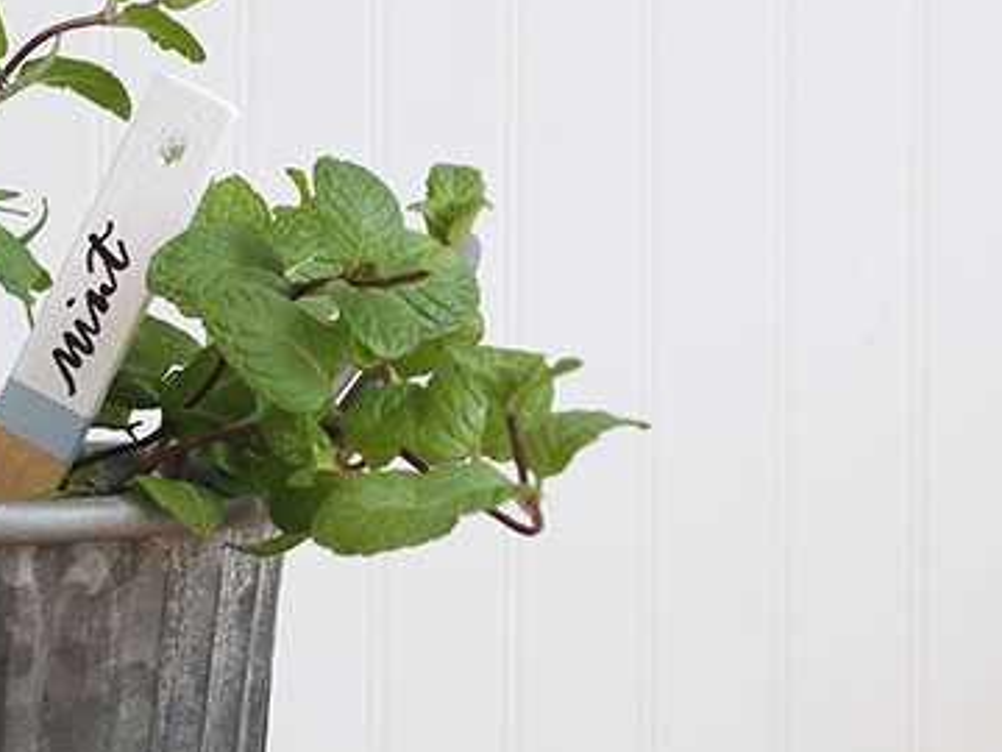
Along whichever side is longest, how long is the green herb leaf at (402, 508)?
39 millimeters
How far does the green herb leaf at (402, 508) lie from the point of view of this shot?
746 millimeters
